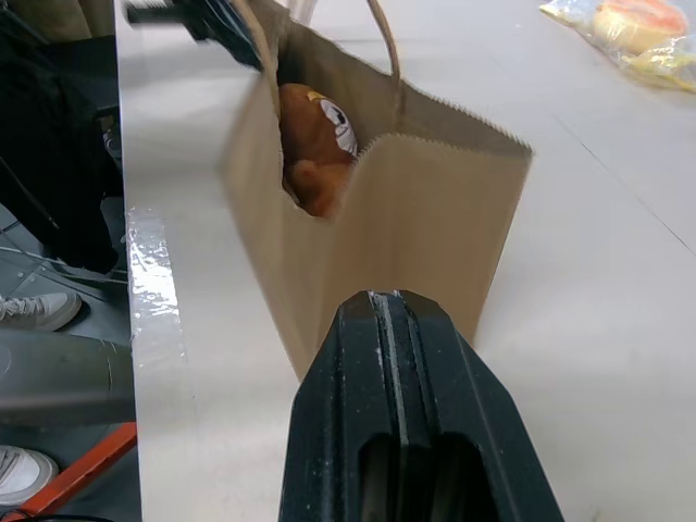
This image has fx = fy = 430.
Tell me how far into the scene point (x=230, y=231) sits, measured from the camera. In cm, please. 30.6 centimetres.
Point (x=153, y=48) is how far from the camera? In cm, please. 46.8 centimetres.
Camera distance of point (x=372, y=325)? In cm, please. 7.2 centimetres.
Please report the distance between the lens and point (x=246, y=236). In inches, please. 11.9 inches.
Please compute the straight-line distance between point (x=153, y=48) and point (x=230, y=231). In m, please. 0.297 metres.
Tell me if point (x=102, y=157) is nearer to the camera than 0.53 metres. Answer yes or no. No.
